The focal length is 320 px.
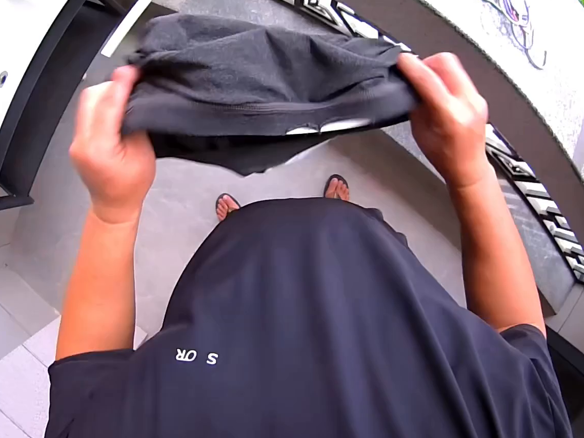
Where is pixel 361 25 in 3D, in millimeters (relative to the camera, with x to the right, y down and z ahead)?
(262, -668, 931)

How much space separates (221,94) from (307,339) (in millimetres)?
174

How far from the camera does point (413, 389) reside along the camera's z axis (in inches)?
6.43

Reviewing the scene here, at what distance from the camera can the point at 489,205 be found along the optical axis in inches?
11.60

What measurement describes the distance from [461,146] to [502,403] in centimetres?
22.1

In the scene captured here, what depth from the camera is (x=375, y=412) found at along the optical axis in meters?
0.153

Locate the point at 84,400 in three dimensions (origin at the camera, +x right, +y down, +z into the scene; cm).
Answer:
(-15.7, 14.1, 17.6)

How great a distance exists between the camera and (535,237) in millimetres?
1157

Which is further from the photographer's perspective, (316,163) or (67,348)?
(316,163)

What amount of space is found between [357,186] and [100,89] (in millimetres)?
1210

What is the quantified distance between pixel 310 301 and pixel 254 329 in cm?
4.6

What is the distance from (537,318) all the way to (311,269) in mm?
296

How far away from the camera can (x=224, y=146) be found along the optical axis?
0.928ft

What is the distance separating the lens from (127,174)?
0.245 m

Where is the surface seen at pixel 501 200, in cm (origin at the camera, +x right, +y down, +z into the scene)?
(24.1, -2.6, 30.2)

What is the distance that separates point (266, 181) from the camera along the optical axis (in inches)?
51.39

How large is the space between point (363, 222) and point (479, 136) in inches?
5.85

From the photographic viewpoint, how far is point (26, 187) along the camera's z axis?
2.705 feet

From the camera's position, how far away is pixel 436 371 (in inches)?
6.54
